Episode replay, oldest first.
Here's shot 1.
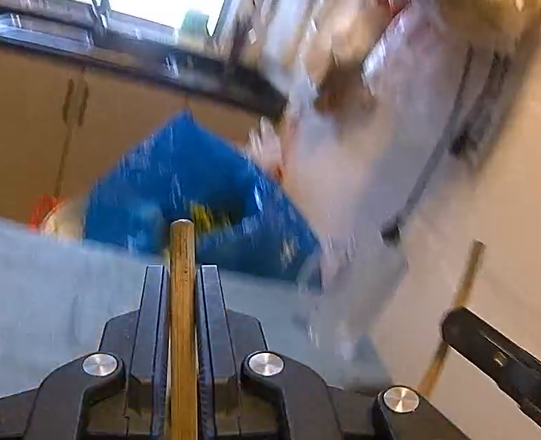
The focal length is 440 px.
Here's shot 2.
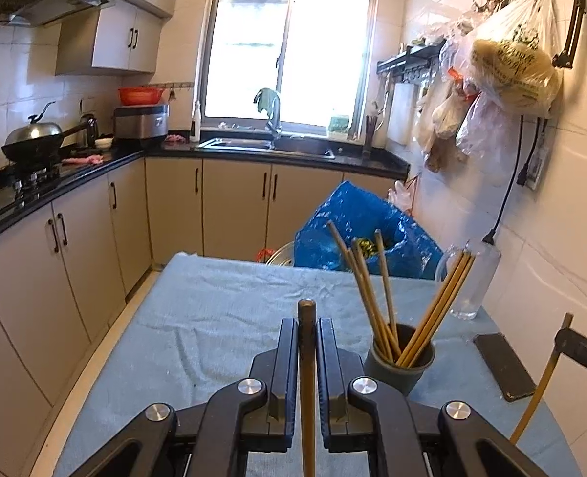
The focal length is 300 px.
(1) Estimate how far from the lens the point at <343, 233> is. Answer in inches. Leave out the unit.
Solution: 35.2
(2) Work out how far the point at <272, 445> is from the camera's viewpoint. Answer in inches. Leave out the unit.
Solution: 2.5
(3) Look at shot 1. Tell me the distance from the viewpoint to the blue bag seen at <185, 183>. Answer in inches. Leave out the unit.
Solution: 33.2
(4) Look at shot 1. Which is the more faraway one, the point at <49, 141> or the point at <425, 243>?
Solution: point at <49, 141>
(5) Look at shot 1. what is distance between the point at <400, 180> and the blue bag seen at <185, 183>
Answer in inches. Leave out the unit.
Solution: 16.8
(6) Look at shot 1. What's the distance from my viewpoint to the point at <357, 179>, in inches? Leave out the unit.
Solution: 38.9
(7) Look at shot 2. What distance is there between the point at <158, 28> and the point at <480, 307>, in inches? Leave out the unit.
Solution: 92.0
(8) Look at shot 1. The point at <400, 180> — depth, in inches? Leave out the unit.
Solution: 32.9
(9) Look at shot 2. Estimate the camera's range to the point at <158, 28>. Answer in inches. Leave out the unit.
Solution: 61.1
